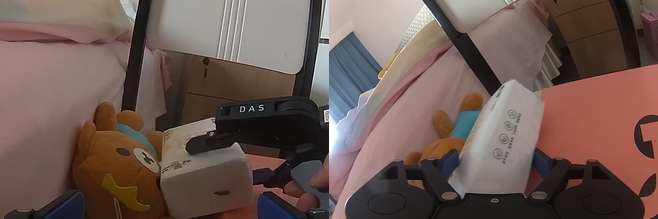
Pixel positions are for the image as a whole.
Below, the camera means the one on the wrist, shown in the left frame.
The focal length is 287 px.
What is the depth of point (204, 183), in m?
0.264
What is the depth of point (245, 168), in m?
0.259
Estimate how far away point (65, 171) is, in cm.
23.9
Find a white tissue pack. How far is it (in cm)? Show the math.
Position in the image: (208, 186)
Edge pixels: (160, 177), (246, 158)
Size in the image = √((246 − 160)² + (177 − 158)²) = 88 px
Real size ≈ 8.3 cm
Distance = focal length × real size ÷ size in the image = 287 × 8.3 ÷ 88 = 27.1 cm
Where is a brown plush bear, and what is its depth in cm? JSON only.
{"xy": [120, 171], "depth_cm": 24.6}
